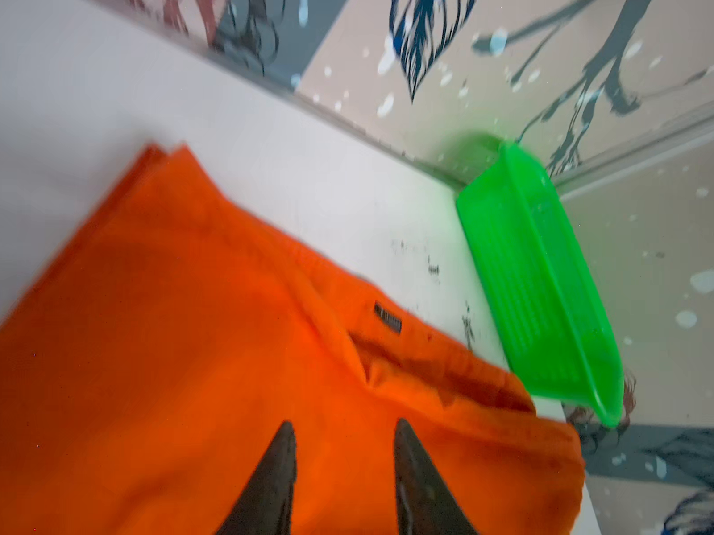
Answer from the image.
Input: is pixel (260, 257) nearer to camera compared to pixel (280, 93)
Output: Yes
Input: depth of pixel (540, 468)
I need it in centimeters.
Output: 31.1 centimetres
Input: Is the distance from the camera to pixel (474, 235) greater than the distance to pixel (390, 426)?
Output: Yes
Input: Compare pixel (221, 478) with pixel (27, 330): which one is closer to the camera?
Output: Pixel (27, 330)
